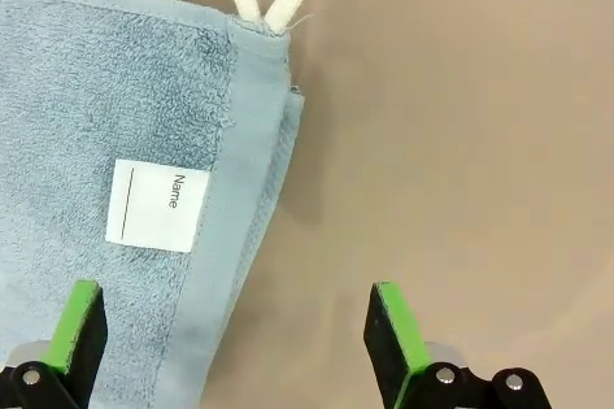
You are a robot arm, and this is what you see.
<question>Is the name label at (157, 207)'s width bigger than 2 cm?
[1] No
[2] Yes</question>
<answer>2</answer>
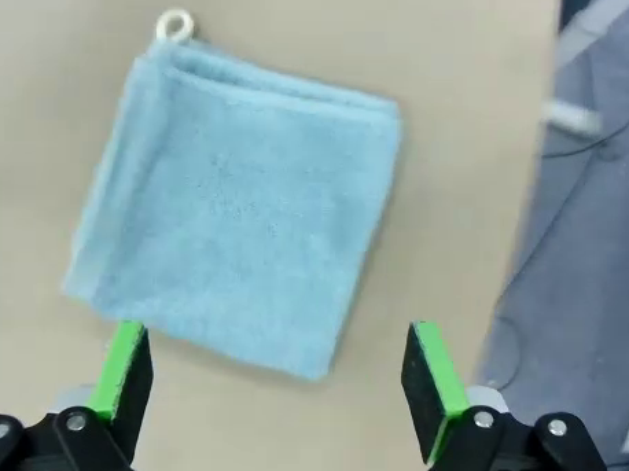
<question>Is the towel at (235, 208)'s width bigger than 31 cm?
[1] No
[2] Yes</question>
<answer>1</answer>
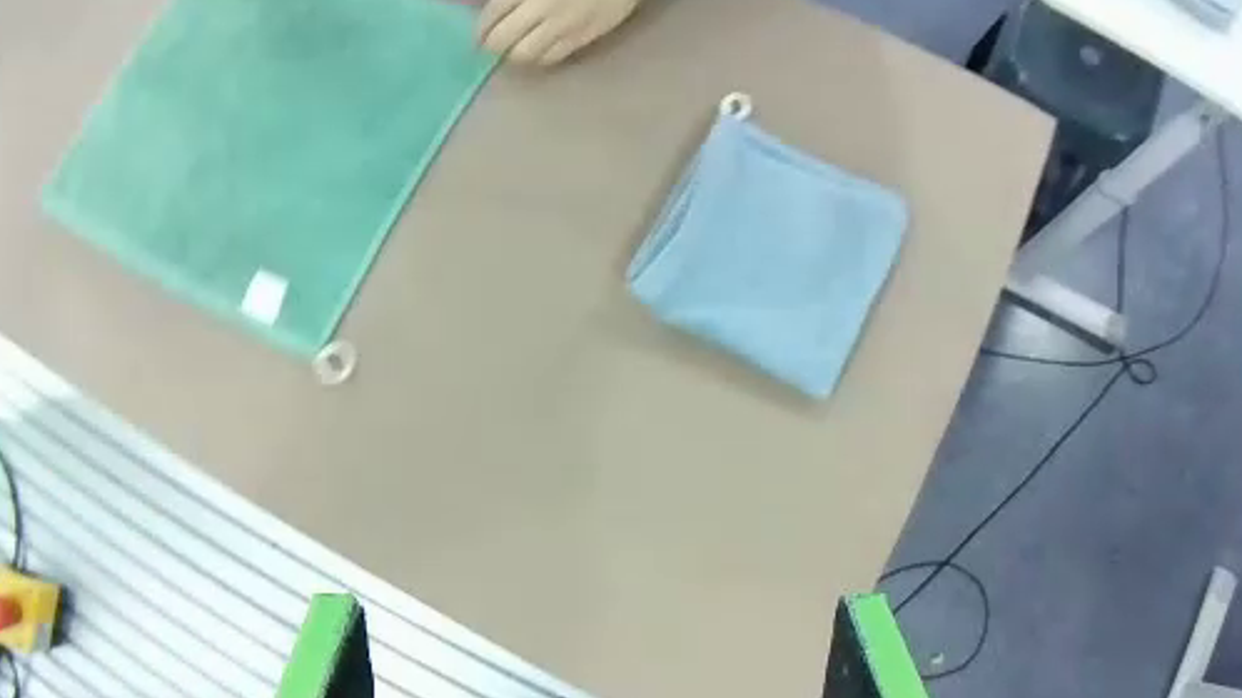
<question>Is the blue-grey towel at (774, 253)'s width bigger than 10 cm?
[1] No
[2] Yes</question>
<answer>2</answer>
